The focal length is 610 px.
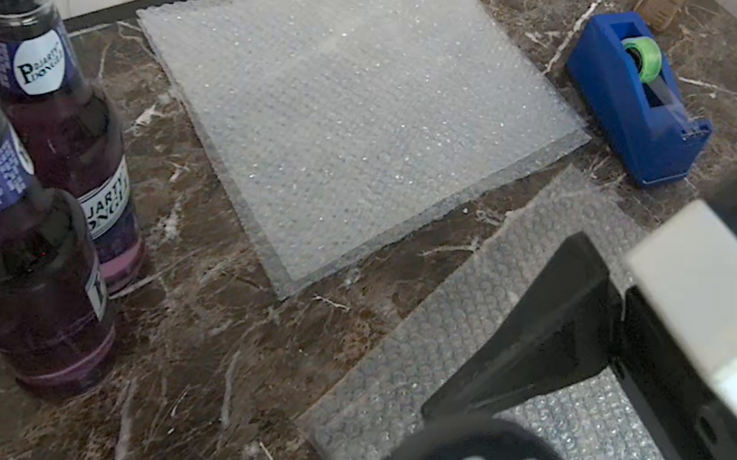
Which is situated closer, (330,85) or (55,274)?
(55,274)

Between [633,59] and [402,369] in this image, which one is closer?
[402,369]

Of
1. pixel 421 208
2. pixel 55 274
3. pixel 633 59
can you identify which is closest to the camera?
pixel 55 274

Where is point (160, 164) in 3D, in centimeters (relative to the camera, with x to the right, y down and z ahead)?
(-14.2, -4.6, 46.0)

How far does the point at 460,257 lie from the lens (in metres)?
0.461

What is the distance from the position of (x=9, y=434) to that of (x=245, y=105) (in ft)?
0.793

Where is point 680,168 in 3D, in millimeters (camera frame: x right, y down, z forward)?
(283, -51, 512)

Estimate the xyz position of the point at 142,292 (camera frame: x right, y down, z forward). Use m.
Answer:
(-0.135, 0.034, 0.414)

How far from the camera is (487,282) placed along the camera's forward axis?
449 millimetres

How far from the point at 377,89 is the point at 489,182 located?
0.403 ft

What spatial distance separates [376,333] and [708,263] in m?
0.323

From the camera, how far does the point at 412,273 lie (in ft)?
1.469

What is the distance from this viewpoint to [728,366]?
0.102 m

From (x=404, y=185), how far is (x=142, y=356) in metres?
0.203

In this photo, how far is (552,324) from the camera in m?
0.197

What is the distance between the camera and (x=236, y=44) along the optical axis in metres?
0.516

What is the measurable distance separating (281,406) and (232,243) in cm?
11.0

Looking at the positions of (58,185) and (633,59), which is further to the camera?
(633,59)

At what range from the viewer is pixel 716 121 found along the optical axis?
0.586 m

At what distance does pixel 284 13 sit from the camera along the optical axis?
54.5 cm

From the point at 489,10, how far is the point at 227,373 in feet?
1.379

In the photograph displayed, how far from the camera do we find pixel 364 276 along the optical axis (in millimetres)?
441

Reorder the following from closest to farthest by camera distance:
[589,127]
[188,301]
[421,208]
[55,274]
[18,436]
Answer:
[55,274] < [18,436] < [188,301] < [421,208] < [589,127]
